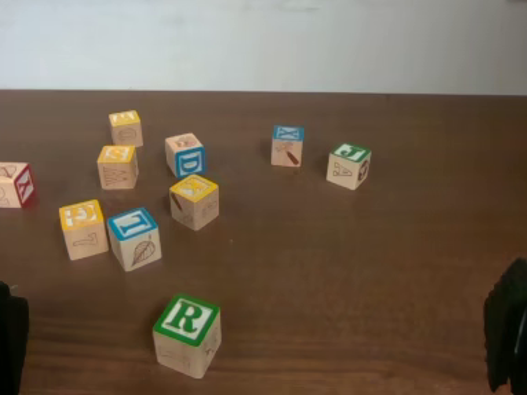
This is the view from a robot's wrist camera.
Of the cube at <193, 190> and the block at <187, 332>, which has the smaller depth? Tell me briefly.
The nearer one is the block.
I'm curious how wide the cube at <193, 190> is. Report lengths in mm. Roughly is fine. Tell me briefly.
Around 39 millimetres, I'd say.
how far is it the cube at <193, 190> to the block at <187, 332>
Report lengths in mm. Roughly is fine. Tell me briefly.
Close to 136 millimetres.
